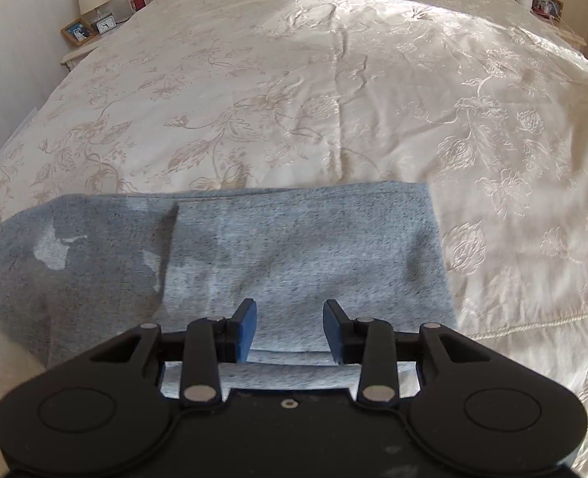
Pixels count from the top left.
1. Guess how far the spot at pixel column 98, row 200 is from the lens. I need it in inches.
Roughly 12.9 in
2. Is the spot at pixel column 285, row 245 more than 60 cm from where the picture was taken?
No
